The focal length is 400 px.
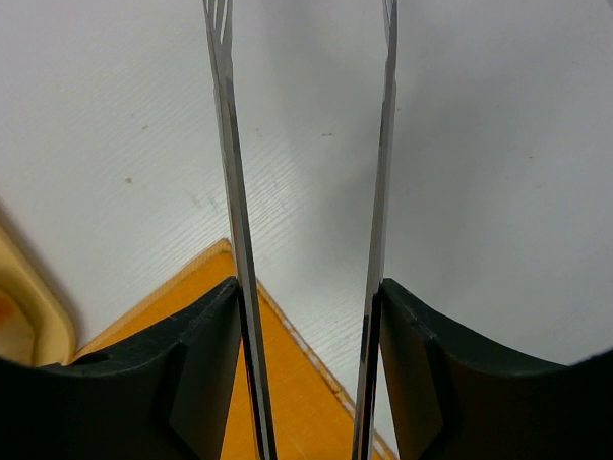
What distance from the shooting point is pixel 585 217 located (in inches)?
9.92

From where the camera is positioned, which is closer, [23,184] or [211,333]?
[211,333]

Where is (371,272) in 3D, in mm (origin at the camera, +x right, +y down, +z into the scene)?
(43, 28, 268)

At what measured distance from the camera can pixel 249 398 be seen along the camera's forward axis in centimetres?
27.2

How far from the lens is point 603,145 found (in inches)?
9.63

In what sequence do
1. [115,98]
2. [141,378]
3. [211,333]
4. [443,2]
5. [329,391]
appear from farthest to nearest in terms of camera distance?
[329,391], [115,98], [443,2], [211,333], [141,378]

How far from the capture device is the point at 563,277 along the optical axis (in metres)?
0.26

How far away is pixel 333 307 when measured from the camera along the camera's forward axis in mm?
274

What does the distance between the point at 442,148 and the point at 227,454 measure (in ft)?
0.87

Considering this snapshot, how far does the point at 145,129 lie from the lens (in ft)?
0.86

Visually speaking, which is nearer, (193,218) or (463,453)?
(463,453)

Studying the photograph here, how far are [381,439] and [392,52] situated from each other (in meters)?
0.26

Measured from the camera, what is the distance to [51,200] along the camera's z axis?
10.84 inches

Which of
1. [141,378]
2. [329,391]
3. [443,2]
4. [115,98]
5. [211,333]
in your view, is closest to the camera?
[141,378]

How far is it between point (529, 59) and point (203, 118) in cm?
20.5

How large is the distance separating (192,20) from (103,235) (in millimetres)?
154

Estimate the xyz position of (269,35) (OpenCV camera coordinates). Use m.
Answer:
(-0.023, -0.121, 0.248)

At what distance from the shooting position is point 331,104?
252mm

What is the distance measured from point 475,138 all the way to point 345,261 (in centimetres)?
11.3

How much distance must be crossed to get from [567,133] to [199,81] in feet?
0.77

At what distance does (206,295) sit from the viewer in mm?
124

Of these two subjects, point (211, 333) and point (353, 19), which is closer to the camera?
point (211, 333)

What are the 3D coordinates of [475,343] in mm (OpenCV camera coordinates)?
(35, 24, 83)
